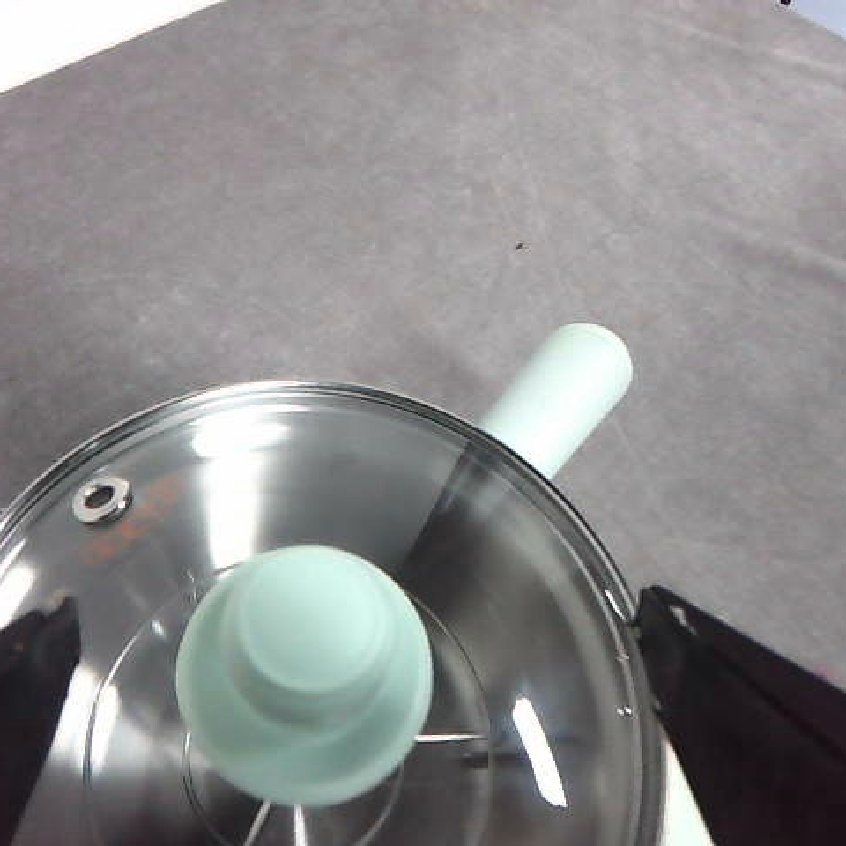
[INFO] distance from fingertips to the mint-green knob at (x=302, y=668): 0.019 m
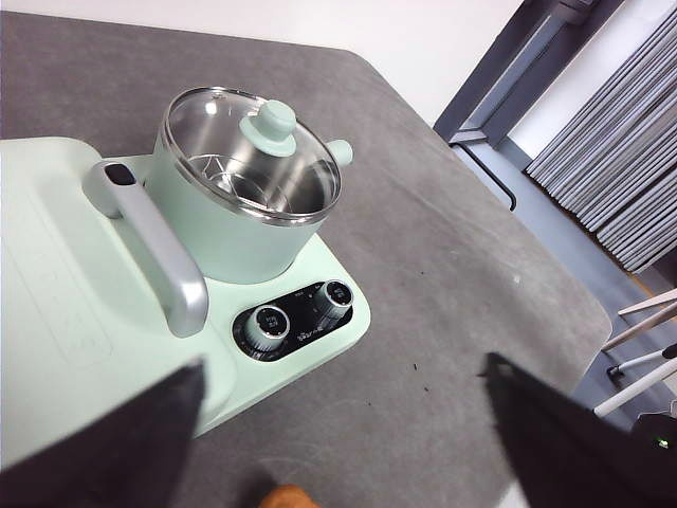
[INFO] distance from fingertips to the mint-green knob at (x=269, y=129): 0.294 m
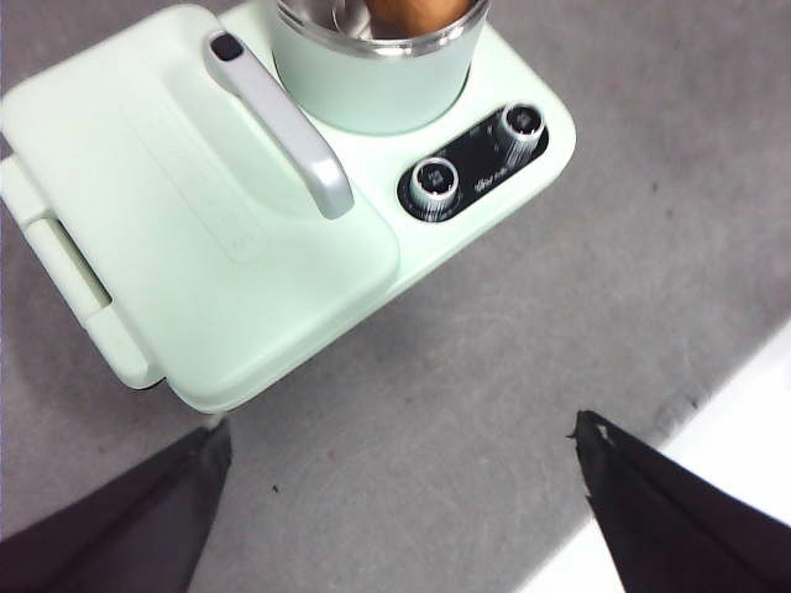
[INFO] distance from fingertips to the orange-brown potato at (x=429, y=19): 0.322 m
